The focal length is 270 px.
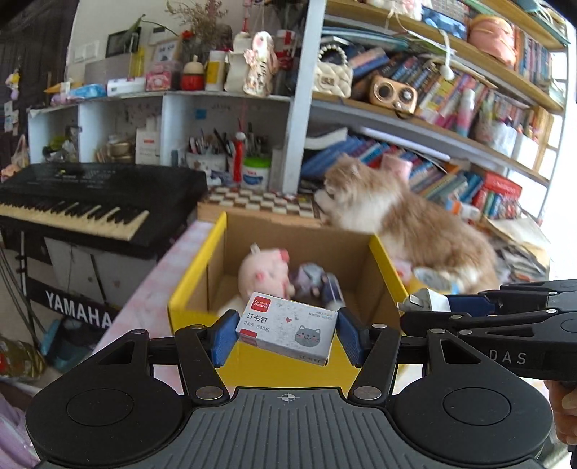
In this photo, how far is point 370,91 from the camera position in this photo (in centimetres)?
58.3

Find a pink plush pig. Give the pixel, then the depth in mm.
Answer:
(265, 271), 331 mm

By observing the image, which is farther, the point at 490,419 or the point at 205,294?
the point at 205,294

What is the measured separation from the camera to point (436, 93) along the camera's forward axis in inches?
24.04

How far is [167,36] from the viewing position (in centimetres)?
68.9

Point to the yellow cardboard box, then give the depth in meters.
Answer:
[197,274], 0.270 meters

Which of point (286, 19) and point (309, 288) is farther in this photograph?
point (286, 19)

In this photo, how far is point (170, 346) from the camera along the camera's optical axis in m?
0.09

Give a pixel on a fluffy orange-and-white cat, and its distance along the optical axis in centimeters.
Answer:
(404, 220), 59.9 centimeters

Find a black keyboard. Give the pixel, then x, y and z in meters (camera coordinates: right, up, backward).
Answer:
(90, 206), at (-0.511, 0.109, -0.546)

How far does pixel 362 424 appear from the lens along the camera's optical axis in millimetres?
48

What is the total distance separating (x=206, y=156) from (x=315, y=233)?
0.58m

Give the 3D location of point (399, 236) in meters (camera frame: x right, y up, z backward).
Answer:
(0.255, 0.029, -0.595)

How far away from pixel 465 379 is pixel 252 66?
669 mm

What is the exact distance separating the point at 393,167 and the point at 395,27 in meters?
0.40

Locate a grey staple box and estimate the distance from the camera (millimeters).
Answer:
[287,330], 131 millimeters

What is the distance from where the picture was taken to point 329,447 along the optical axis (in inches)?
1.67

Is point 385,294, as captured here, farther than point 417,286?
No

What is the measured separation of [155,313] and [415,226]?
563mm

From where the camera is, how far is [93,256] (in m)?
0.92

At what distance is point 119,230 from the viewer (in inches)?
19.05

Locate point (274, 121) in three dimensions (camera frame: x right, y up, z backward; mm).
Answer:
(-55, 441, -863)
